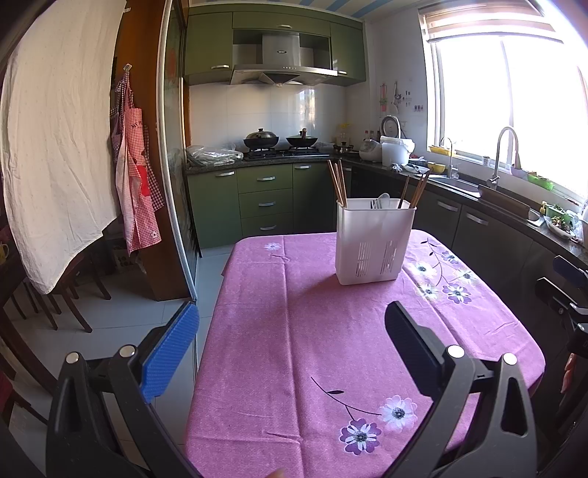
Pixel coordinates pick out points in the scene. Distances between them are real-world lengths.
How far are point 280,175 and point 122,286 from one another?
1.66 m

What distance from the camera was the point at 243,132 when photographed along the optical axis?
2.04 m

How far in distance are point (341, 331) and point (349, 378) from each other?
87 millimetres

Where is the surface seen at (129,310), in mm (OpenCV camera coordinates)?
(-1168, 495, 1269)

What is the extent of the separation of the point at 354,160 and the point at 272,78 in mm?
1086

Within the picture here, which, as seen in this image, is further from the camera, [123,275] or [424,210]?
[123,275]

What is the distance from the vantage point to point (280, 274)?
1.549ft

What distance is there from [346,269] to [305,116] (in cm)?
226.0

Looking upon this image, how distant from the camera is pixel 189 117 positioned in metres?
1.81

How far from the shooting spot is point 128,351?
2.48 inches

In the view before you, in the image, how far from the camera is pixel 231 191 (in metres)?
1.76

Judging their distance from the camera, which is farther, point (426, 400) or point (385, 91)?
point (385, 91)

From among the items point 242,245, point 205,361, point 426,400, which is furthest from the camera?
point 242,245

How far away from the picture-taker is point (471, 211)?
30.23 inches

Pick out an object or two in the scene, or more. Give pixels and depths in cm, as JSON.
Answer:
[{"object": "white utensil caddy", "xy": [375, 242], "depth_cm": 38.7}, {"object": "pink floral tablecloth", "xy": [294, 331], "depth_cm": 33.2}]

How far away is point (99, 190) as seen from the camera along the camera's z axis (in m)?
0.76

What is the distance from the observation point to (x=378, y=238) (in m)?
0.38

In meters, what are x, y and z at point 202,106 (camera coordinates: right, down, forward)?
(-0.869, -1.321, 1.813)
